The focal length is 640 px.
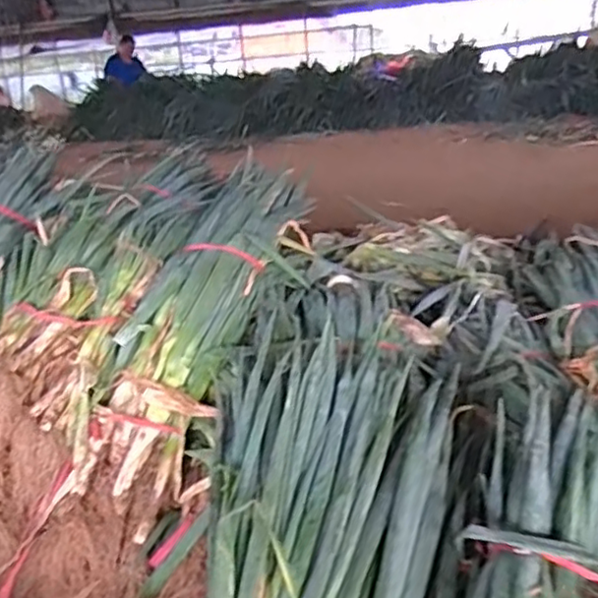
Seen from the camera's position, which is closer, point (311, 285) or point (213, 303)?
point (213, 303)

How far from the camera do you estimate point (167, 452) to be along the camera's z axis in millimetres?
1051

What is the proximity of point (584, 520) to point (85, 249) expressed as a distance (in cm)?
99.4

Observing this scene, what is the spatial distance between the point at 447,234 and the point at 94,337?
1258 millimetres

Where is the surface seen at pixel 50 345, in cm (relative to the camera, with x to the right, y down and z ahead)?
(-42.5, 8.0, 108.9)

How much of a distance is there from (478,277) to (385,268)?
1.115 ft

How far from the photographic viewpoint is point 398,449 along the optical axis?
950mm

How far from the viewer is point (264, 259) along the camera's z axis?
1.324m

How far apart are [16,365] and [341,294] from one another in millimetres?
709

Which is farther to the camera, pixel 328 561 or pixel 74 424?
pixel 74 424

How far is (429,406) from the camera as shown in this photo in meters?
1.020

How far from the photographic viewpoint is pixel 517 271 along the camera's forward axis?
67.68 inches

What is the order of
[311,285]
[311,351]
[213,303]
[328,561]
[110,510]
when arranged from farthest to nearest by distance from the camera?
[311,285]
[213,303]
[311,351]
[110,510]
[328,561]

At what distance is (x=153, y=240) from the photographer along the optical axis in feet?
4.128

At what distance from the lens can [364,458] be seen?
920mm

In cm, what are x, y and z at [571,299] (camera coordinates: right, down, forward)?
(60.0, 0.1, 139.7)

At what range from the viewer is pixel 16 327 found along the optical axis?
1136 mm

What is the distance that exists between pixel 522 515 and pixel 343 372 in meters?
0.350

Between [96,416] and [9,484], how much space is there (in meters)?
0.166

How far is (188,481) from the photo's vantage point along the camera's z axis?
1054 millimetres

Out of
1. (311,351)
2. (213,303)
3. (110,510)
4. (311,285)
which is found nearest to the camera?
(110,510)

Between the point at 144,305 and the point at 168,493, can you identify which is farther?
the point at 144,305

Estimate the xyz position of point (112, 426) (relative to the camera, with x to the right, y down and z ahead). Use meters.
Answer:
(-0.302, 0.207, 1.031)
